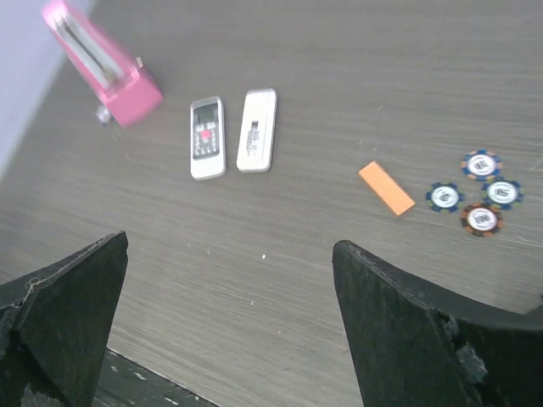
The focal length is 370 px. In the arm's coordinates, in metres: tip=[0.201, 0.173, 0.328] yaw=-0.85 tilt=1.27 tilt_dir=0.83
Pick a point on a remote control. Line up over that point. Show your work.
Remote control: at (258, 130)
Where the gripper would land: (323, 311)
Offset right in the image ≈ -0.072 m
Offset up in the image ≈ 0.258 m
Image right, in the arm's axes = (cos(yaw), sin(yaw)) = (cos(-0.85), sin(-0.85)) = (0.660, -0.751)
Image up, in the arm's axes = (-sin(yaw), cos(yaw)) = (0.751, 0.660)
Move = offset right * image right + offset up * image up = -0.072 * (0.660, -0.751) + 0.258 * (0.751, 0.660) = (0.146, 0.224) m
Goal = tip + move = (0.201, 0.173) + (0.146, 0.224) = (0.347, 0.397) m
Length of the move = sqrt(0.146^2 + 0.224^2) = 0.267 m
Lined up to begin with (within 0.02 m)? 0.267 >= 0.02, so no
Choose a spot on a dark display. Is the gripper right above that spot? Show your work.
Dark display: at (206, 137)
Where the gripper would land: (323, 311)
Offset right in the image ≈ -0.157 m
Offset up in the image ≈ 0.263 m
Image right, in the arm's axes = (cos(yaw), sin(yaw)) = (cos(-0.85), sin(-0.85)) = (0.660, -0.751)
Image up, in the arm's axes = (-sin(yaw), cos(yaw)) = (0.751, 0.660)
Move = offset right * image right + offset up * image up = -0.157 * (0.660, -0.751) + 0.263 * (0.751, 0.660) = (0.094, 0.291) m
Goal = tip + move = (0.201, 0.173) + (0.094, 0.291) = (0.295, 0.464) m
Length of the move = sqrt(0.094^2 + 0.291^2) = 0.306 m
Lined up (within 0.02 m)? 0.306 >= 0.02, so no
